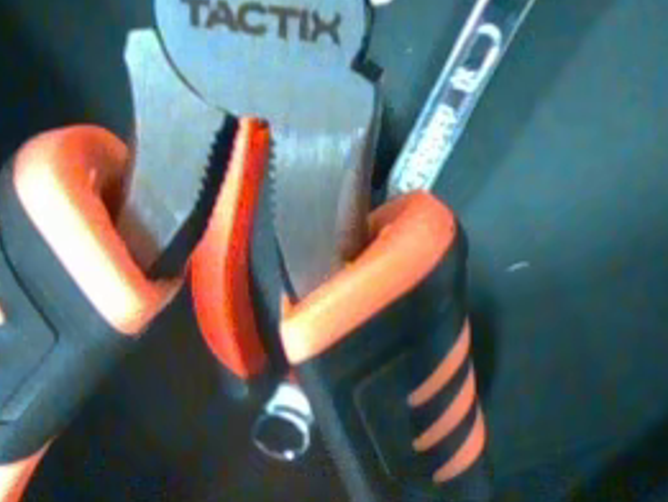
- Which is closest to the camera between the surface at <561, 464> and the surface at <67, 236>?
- the surface at <67, 236>
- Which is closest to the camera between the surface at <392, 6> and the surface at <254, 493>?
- the surface at <392, 6>
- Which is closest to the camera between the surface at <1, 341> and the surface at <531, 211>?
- the surface at <1, 341>
